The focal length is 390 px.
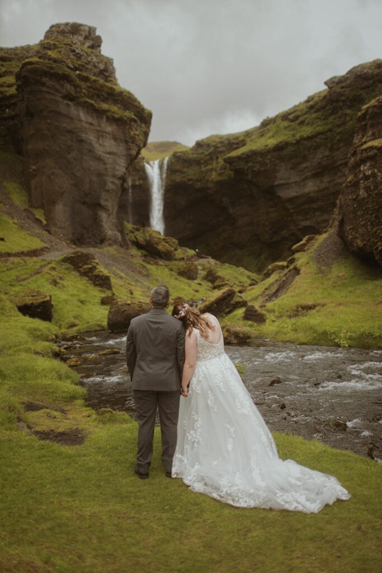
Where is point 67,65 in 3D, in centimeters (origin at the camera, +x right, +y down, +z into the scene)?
(-2317, -4165, 7381)

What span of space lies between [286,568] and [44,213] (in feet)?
237

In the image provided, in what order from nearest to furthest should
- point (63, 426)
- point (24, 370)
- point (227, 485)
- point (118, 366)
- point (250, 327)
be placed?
point (227, 485) → point (63, 426) → point (24, 370) → point (118, 366) → point (250, 327)

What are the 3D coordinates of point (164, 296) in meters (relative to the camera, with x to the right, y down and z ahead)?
(-0.55, 0.20, 8.16)

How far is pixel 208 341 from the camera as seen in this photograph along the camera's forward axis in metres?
8.27

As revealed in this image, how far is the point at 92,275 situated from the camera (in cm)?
5188

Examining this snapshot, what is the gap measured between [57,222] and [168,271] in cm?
2202

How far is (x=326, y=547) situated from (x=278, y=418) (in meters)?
7.84

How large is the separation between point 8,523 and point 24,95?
268 feet

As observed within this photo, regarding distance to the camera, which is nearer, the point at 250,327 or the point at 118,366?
the point at 118,366

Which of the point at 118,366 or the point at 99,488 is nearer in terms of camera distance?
the point at 99,488

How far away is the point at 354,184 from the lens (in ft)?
129

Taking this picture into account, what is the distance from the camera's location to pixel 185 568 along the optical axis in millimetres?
5242

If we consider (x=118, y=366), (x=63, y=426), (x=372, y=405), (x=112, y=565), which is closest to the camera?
(x=112, y=565)

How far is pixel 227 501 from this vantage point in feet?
22.4

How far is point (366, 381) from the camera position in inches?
705

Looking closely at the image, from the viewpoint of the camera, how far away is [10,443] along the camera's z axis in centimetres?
885

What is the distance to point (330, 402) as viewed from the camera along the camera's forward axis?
14945mm

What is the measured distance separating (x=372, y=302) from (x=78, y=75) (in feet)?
226

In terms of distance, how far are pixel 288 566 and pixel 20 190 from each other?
76.6 meters

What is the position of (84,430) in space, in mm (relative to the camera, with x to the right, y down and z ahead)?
(-2981, 4019, 10938)

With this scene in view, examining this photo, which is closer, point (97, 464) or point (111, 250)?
point (97, 464)

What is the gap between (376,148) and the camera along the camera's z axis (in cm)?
3672
